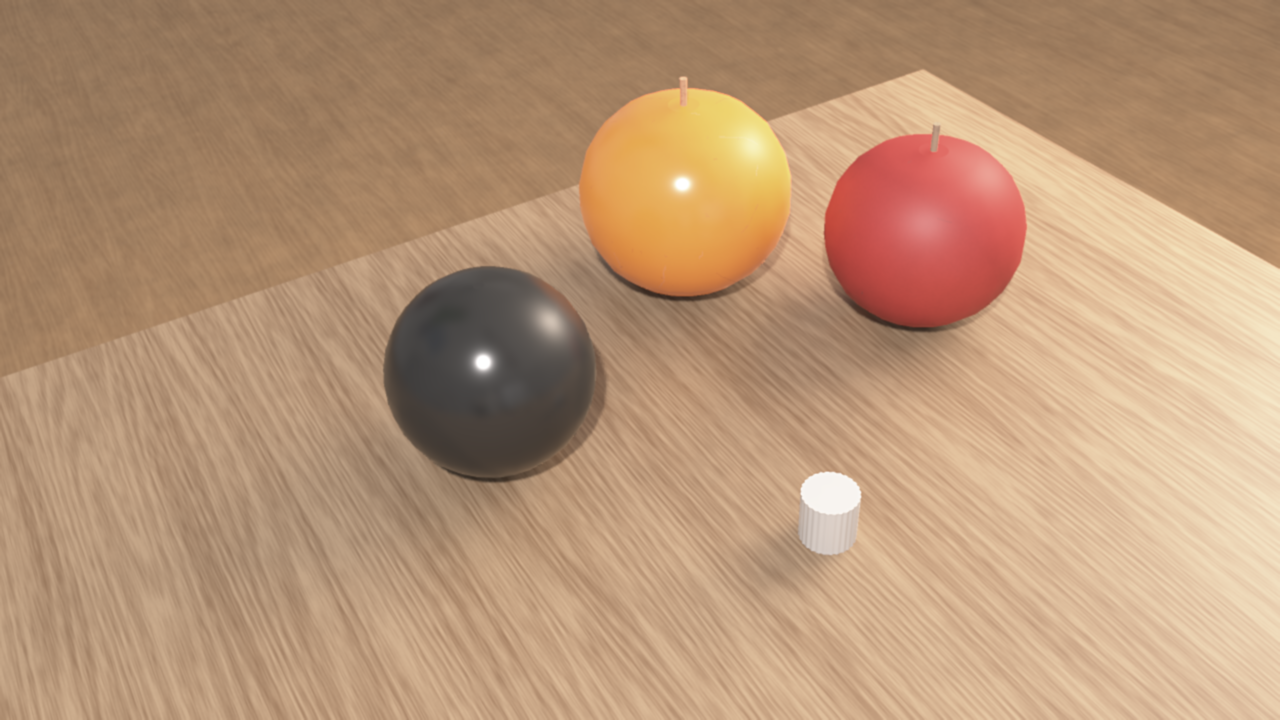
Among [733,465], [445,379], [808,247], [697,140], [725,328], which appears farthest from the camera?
[808,247]

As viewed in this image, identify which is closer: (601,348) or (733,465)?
(733,465)

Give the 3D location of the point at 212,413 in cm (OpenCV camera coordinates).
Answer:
(-14.9, 1.9, 43.8)

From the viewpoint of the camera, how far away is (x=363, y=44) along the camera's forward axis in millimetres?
2242

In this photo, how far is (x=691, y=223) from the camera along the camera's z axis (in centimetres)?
43.5

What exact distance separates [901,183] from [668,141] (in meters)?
0.081

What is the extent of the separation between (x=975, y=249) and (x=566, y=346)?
0.144m

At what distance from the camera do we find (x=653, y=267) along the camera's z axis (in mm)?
448

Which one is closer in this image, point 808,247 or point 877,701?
point 877,701

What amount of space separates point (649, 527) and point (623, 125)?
0.486ft

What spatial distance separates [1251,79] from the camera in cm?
202.5

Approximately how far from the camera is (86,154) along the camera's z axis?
6.451ft

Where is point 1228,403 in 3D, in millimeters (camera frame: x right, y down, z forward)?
(198, 15, 424)

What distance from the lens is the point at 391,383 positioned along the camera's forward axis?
14.94 inches

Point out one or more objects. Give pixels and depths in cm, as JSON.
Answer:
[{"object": "ball", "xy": [489, 371], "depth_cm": 36.4}]

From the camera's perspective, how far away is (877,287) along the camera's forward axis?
43.3 centimetres

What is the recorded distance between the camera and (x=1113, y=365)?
17.36 inches

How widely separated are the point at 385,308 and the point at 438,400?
125 millimetres
